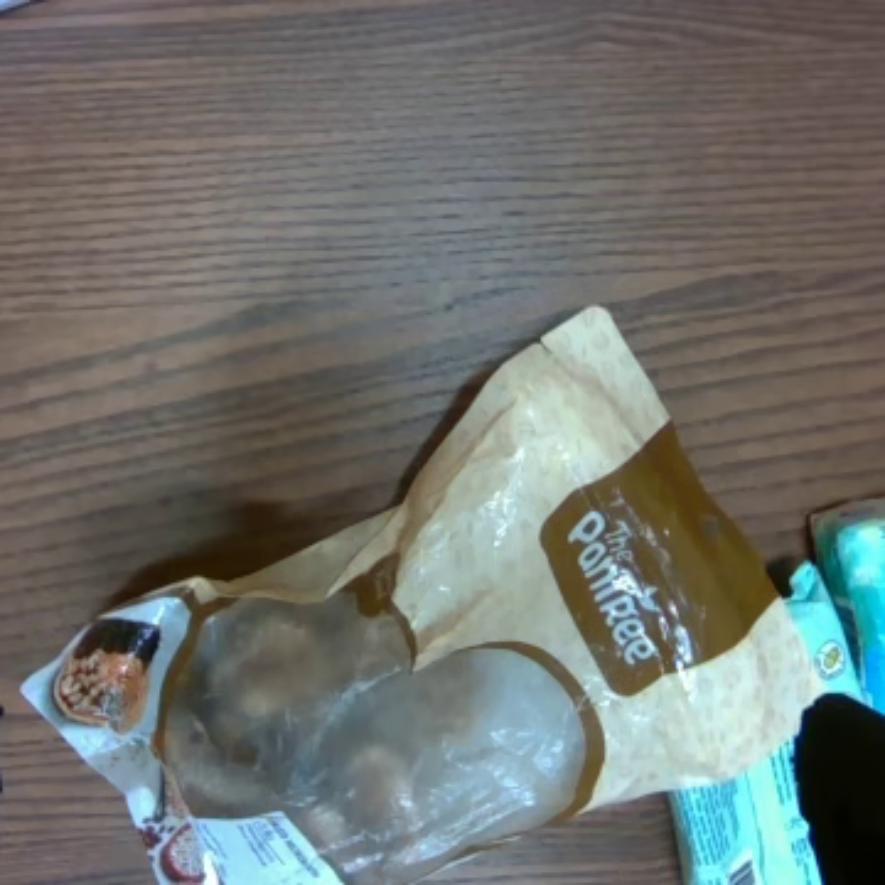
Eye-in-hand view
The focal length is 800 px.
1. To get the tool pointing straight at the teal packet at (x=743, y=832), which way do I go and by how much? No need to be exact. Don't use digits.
right: eleven centimetres; down: sixteen centimetres
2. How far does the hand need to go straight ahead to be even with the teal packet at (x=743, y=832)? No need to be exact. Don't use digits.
twelve centimetres
